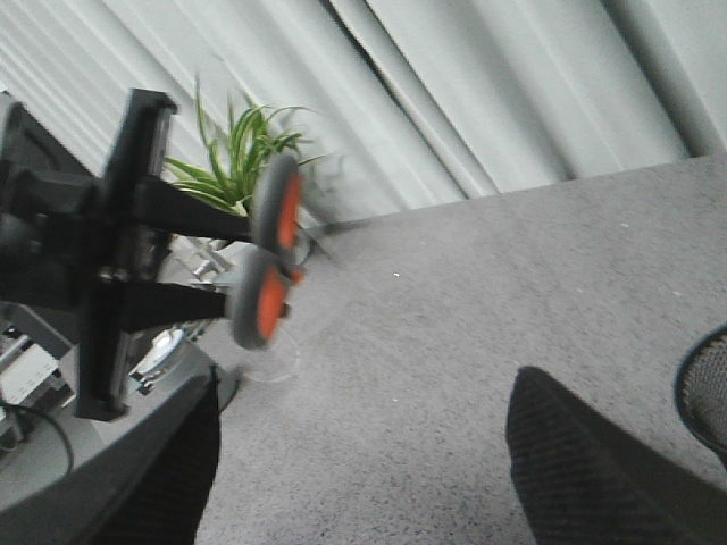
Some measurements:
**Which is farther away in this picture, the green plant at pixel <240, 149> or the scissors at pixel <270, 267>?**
the green plant

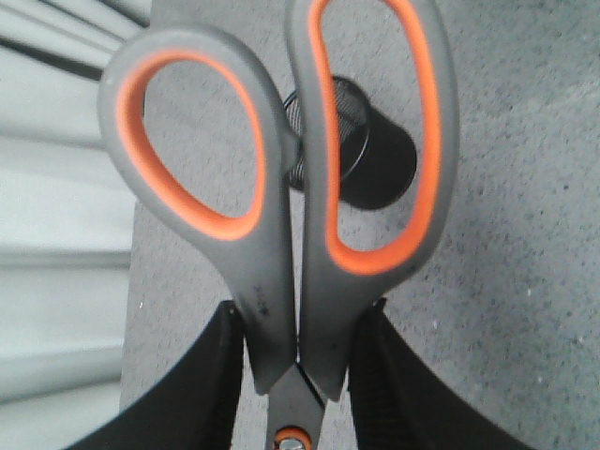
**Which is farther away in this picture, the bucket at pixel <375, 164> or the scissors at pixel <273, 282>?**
the bucket

